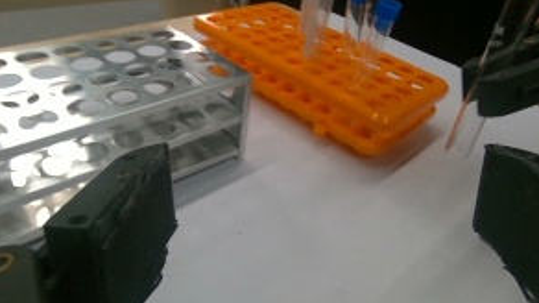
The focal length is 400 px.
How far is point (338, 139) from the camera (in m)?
0.363
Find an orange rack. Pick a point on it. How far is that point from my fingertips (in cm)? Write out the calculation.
Where the fingertips would meet: pixel (319, 167), depth ≈ 11.2 cm
Orange rack: pixel (366, 111), depth ≈ 31.4 cm
Ahead = object depth - fingertip depth = 31.4 - 11.2 = 20.2 cm
Right of the fingertips ≈ 5.5 cm
Down from the fingertips ≈ -4.0 cm
Straight-line distance = sqrt(ahead^2 + right^2 + down^2) = sqrt(20.2^2 + 5.5^2 + (-4.0)^2) = 21.3 cm
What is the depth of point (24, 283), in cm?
5.9
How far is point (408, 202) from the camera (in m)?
0.308
